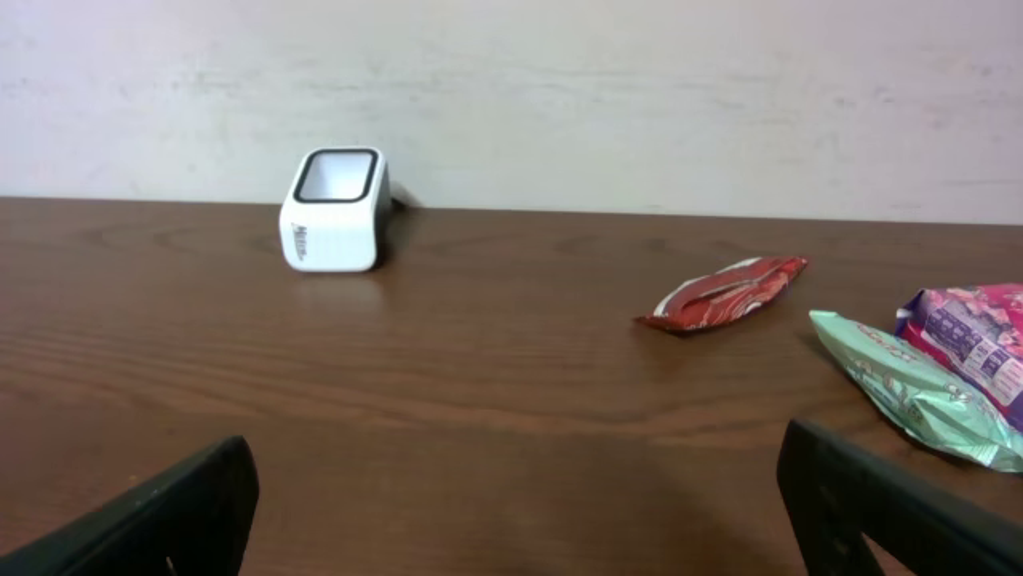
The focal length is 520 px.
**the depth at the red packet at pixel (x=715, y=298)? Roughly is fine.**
Maybe 40 centimetres.

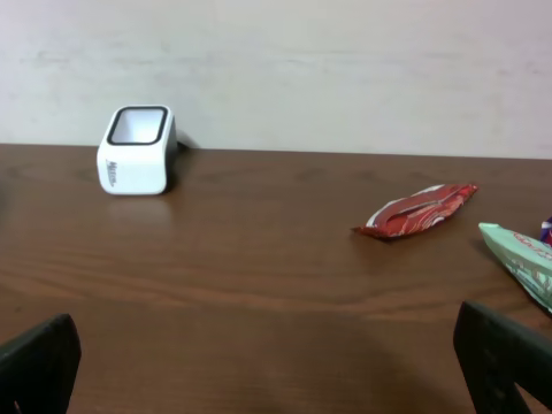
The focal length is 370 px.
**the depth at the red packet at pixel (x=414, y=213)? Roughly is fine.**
Maybe 40 centimetres.

